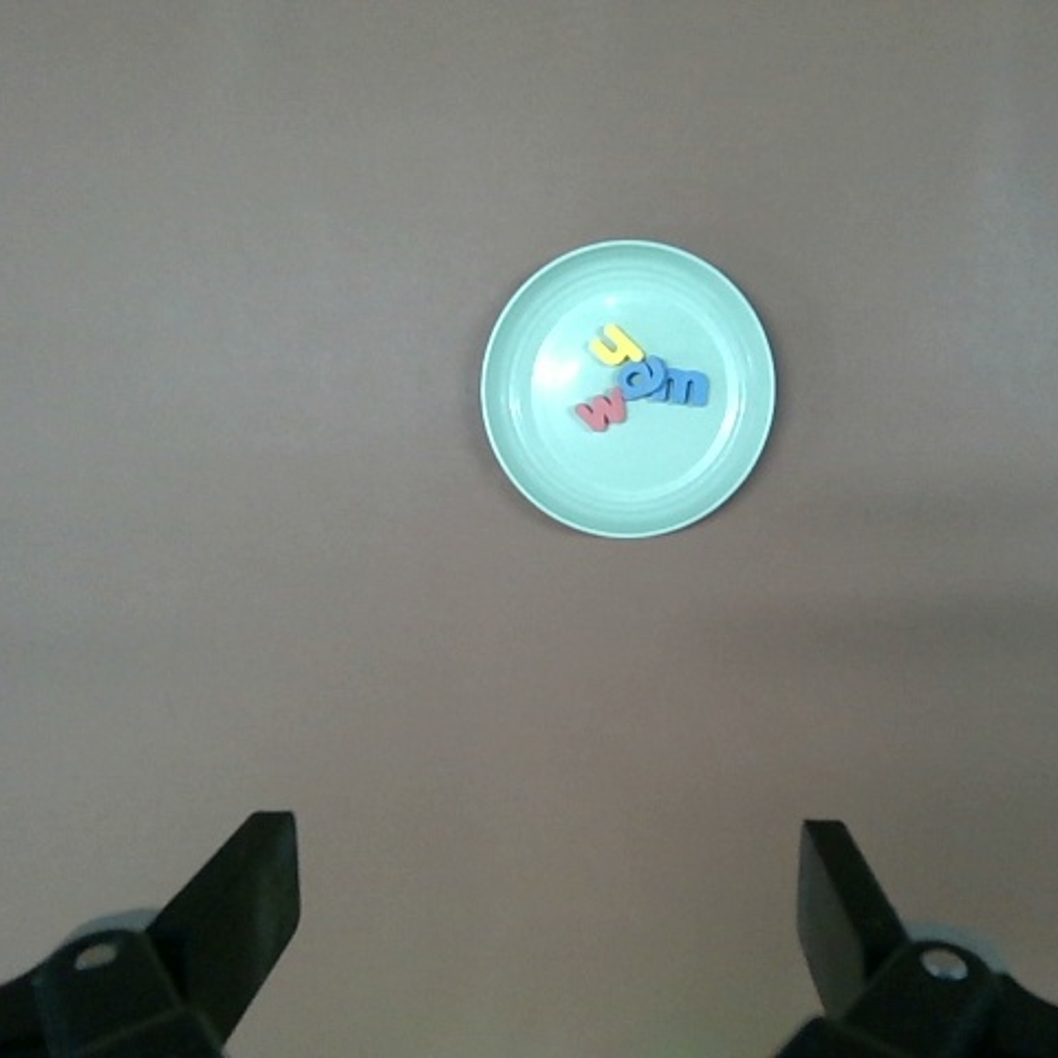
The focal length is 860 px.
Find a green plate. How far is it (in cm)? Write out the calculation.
Position in the image: (644, 468)
Endpoints: (628, 241), (628, 536)
Size in the image = 536 − 241 = 295 px
Real size ≈ 20.0 cm
Distance = focal length × real size ÷ size in the image = 860 × 20.0 ÷ 295 = 58.3 cm
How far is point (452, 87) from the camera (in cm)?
58.0
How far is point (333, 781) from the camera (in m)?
0.656
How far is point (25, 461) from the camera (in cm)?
62.8
